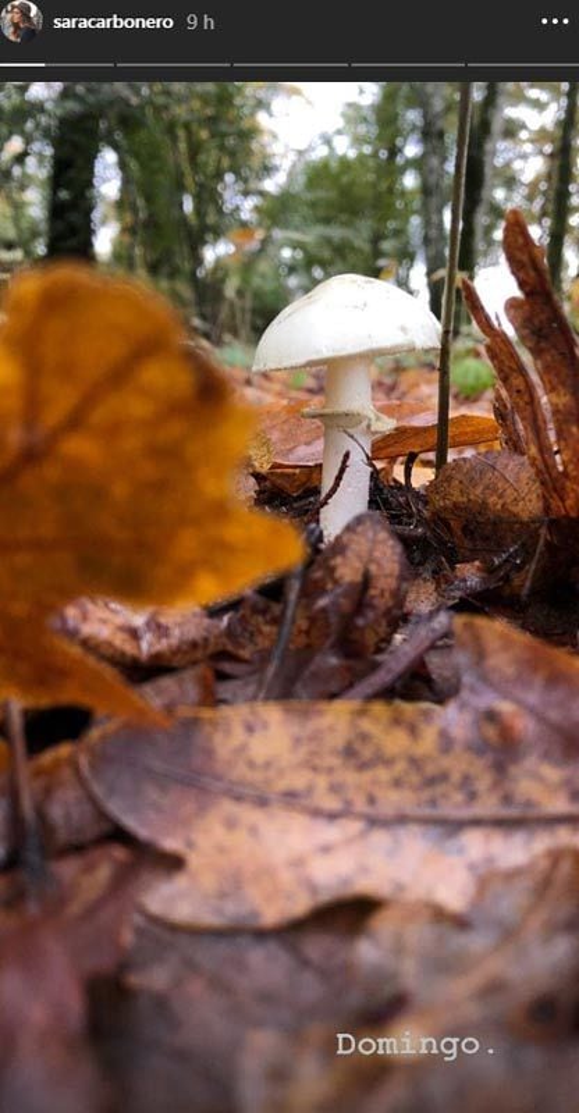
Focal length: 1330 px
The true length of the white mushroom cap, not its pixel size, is 2.4 inches.
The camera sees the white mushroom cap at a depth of 18.2 inches.
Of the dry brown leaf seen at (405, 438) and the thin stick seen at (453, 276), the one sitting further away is the dry brown leaf.
